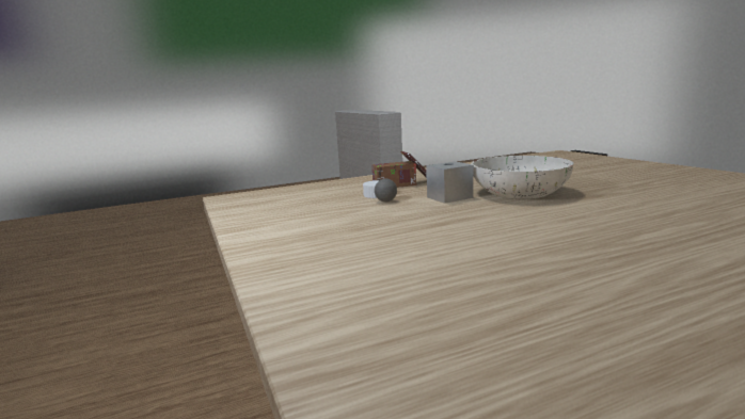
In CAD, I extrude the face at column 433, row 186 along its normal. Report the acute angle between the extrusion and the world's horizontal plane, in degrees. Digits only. 0
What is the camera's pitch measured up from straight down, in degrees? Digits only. 75
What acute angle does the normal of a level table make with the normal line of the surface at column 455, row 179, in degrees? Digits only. 90
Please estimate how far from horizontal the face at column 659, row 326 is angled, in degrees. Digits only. 0
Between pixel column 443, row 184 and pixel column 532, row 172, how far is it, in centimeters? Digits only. 14.8
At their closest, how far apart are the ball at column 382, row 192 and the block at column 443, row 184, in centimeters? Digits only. 5.7
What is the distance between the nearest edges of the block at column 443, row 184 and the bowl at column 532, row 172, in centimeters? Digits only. 0.6
